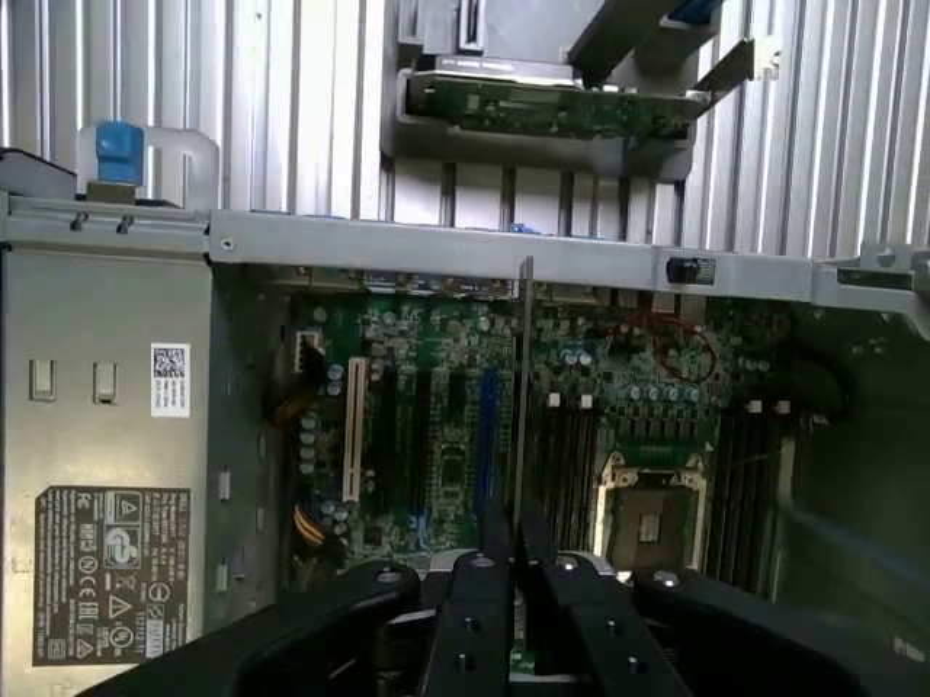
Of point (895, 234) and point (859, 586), point (859, 586) is higher.
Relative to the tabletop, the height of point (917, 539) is 0.12m.
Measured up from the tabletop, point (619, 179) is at 0.00m.
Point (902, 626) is 0.12m above the tabletop.
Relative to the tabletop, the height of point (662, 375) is 0.02m.
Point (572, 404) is 0.02m above the tabletop.
